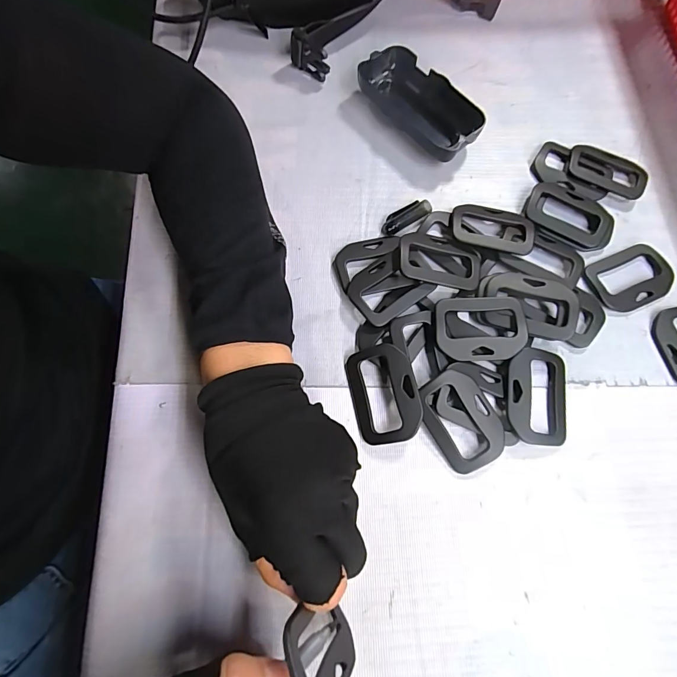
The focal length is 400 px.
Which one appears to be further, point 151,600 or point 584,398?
point 584,398

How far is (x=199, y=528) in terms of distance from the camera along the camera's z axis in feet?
0.82

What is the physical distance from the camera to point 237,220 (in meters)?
0.24

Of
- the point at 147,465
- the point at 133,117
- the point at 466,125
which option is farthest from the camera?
the point at 466,125

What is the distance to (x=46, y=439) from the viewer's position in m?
0.32

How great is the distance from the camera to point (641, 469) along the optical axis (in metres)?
0.26

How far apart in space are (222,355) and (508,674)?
234 mm

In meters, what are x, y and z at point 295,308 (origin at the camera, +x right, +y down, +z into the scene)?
(-0.030, -0.023, 0.279)

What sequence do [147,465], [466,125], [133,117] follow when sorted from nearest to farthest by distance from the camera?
[133,117]
[147,465]
[466,125]

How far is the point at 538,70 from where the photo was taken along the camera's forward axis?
1.109ft

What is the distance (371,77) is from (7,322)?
31.4 cm

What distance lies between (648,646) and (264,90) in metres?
0.47

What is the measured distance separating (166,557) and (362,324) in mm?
182

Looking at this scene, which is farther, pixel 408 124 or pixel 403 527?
pixel 408 124

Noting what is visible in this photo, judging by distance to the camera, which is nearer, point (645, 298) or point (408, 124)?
point (645, 298)

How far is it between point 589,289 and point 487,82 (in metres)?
0.21

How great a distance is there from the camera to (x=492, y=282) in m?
0.28

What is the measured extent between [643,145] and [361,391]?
0.32 m

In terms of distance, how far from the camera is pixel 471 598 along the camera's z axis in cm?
24.0

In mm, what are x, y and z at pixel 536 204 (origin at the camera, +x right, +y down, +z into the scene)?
(155, -106, 297)

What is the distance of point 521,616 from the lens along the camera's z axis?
0.24 metres

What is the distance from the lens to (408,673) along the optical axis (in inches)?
9.13

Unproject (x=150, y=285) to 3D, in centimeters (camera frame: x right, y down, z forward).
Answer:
(-13.4, -3.9, 28.5)
